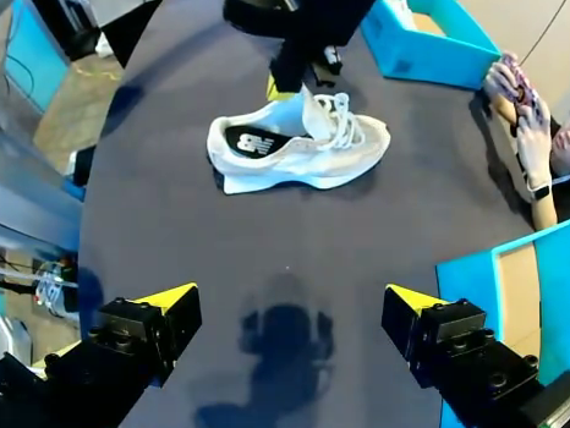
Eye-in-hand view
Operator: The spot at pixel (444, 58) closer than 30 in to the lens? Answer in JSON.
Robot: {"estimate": true}
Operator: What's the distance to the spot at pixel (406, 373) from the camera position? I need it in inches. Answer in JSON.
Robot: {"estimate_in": 12.7}
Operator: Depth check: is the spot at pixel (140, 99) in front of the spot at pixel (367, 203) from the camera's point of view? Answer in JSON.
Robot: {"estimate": false}
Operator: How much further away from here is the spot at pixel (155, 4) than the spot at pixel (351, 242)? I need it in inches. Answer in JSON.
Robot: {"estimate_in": 9.8}
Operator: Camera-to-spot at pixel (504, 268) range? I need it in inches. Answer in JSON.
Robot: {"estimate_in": 14.1}
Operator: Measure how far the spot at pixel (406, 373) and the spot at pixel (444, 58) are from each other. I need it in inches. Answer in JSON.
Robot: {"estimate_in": 24.4}
